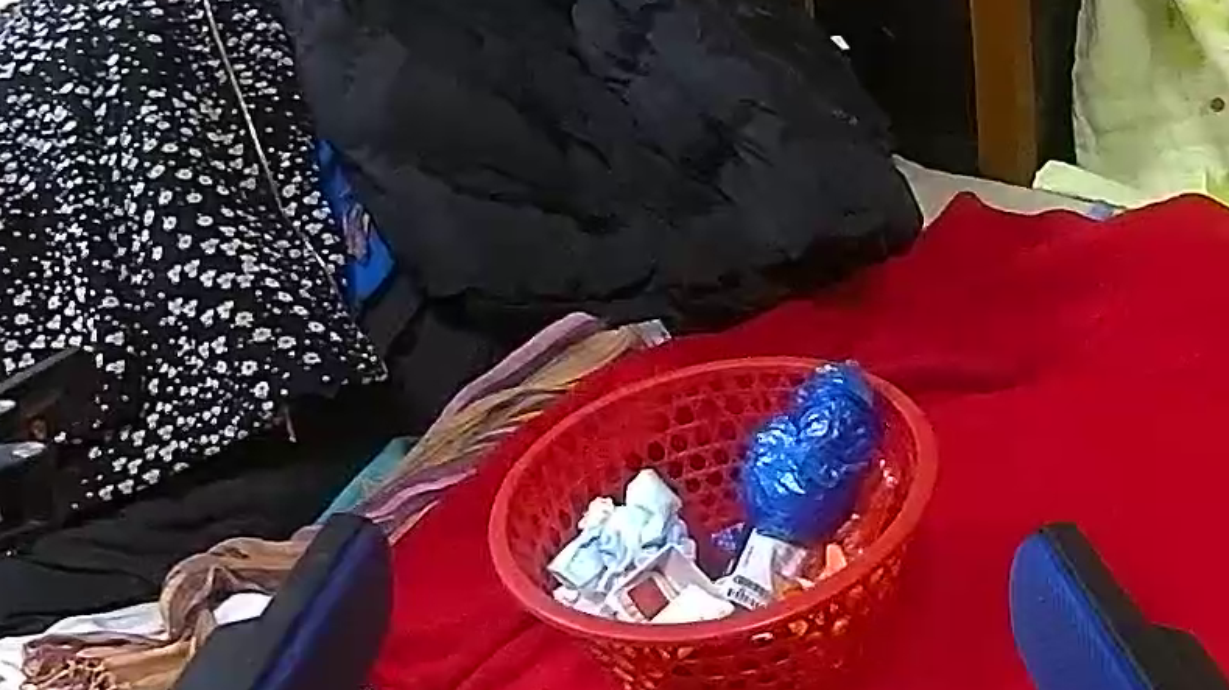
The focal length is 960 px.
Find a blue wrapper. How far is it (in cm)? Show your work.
Location: (802, 468)
Opposite edges: (773, 536), (847, 363)
Apparent size = √((847 - 773)² + (536 - 363)²) = 188 px
Real size ≈ 10.5 cm
Distance from the camera = focal length × real size / apparent size = 960 × 10.5 / 188 = 53.6 cm
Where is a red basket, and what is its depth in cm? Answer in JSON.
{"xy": [751, 678], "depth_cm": 43.0}
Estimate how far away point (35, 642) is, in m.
0.51
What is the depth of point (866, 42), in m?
1.33
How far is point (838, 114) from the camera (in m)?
1.03
